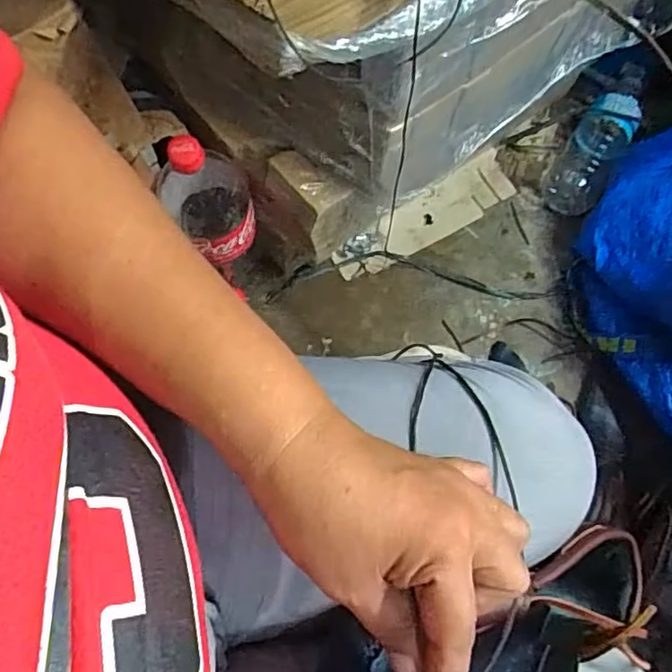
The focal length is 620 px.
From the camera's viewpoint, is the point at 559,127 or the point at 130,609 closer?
the point at 130,609

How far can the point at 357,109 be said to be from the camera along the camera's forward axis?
0.560 metres

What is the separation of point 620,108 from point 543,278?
275 millimetres

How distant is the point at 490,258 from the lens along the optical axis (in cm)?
85.4

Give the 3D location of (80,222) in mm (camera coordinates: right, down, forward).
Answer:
(-102, -45, 247)

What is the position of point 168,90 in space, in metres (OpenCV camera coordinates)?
(-0.178, -0.262, 0.657)

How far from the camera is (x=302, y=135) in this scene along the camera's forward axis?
24.81 inches

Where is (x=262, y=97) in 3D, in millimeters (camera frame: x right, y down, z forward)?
(-73, -238, 616)

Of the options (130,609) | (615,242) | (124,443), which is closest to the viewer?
(130,609)

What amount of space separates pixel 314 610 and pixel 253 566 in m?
0.046

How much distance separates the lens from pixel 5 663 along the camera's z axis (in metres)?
0.126

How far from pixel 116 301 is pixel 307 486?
0.105 meters

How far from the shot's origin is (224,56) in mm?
603

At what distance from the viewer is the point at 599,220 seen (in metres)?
0.792

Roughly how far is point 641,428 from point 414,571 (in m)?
0.646

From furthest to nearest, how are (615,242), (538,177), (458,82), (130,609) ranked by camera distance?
1. (538,177)
2. (615,242)
3. (458,82)
4. (130,609)

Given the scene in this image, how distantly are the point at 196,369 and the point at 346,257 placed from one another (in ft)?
2.006

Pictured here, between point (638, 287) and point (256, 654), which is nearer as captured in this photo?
point (256, 654)

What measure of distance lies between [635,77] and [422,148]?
0.500m

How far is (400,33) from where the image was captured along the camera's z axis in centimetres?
44.3

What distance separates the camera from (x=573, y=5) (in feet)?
1.994

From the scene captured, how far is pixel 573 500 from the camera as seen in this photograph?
33.6 cm
